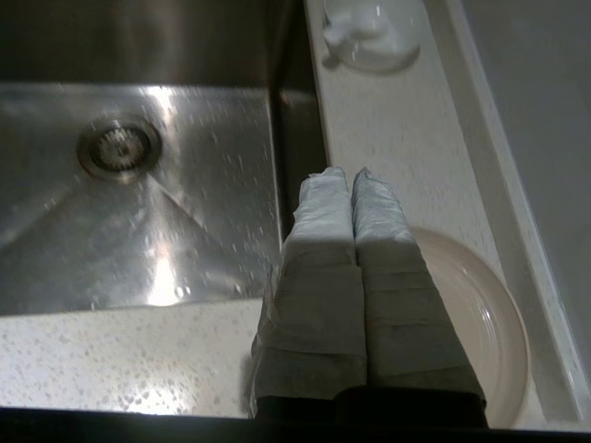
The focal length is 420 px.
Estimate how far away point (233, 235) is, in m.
0.599
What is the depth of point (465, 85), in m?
0.465
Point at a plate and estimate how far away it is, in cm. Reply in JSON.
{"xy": [480, 314], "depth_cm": 38.0}
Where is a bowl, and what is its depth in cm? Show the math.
Location: (388, 48)
Opposite edges: (322, 25), (429, 25)
Span in the image = 429 - 322 = 107 px
Actual span ≈ 13.3 cm
Depth = focal length * actual span / span in the image = 420 * 13.3 / 107 = 52.2 cm
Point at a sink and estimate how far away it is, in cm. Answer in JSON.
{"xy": [20, 235], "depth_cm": 56.1}
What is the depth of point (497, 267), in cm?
40.2
